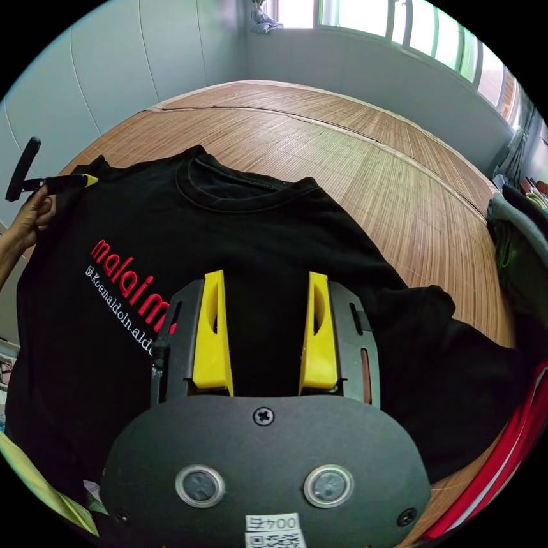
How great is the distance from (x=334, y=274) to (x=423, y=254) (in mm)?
173

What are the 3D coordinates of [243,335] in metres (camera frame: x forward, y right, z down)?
(0.165, -0.029, 0.059)

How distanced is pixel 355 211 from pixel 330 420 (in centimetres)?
27.2

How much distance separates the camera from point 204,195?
0.792 ft

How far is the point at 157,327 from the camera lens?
0.162 m

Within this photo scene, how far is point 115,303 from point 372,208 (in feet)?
1.296

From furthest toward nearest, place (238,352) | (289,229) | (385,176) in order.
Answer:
1. (385,176)
2. (289,229)
3. (238,352)

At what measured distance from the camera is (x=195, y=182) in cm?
25.5

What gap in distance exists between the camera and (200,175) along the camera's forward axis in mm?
263

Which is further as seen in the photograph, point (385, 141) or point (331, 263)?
point (385, 141)

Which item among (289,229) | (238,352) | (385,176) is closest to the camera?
(238,352)

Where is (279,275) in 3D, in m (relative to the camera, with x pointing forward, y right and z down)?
(0.193, 0.006, 0.001)

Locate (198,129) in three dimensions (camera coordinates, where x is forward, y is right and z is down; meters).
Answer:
(0.385, -0.205, -0.414)

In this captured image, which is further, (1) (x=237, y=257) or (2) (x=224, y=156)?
(2) (x=224, y=156)

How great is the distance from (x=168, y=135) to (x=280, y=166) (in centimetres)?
40.2

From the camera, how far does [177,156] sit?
291 millimetres

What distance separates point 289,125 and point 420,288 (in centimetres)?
48.0

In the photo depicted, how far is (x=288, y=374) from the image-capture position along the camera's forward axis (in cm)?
14.9

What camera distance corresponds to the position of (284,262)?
0.199 m

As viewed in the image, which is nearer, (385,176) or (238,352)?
(238,352)

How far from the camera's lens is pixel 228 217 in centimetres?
22.6

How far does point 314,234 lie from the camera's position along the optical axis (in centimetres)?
21.5

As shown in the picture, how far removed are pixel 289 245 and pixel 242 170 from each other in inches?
7.21
